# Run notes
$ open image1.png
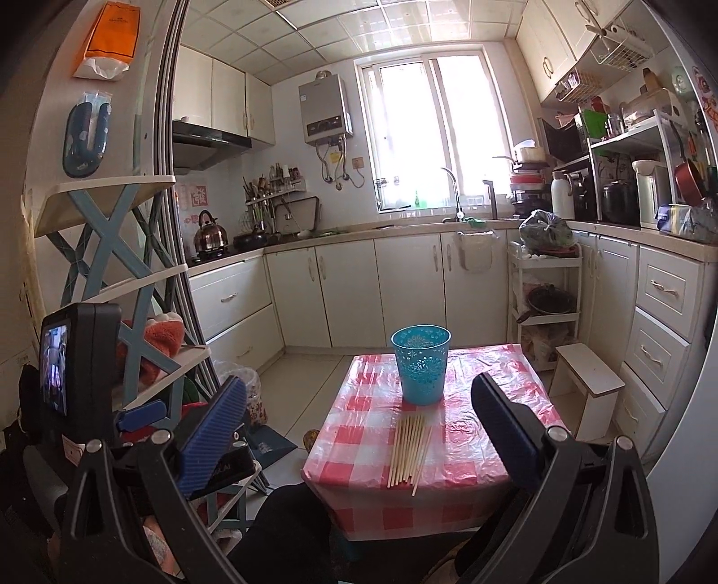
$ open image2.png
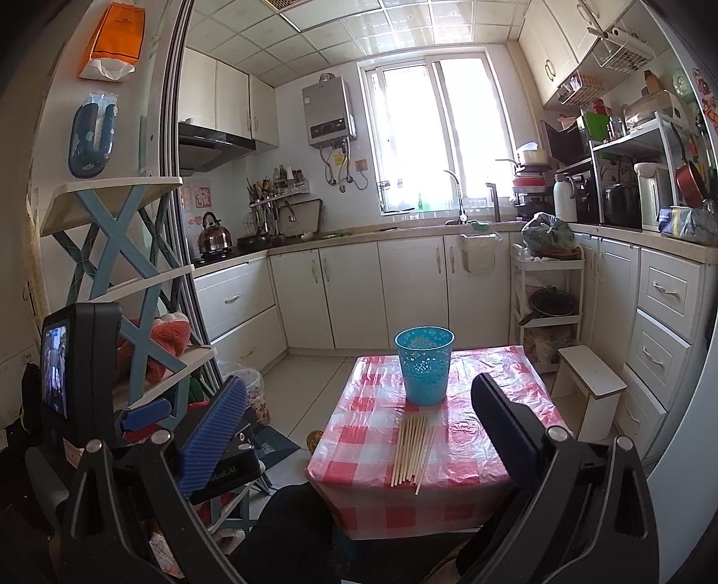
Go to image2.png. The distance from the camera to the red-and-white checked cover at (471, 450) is 17.1 in.
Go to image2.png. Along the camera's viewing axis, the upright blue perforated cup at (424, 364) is 22.2 in out.
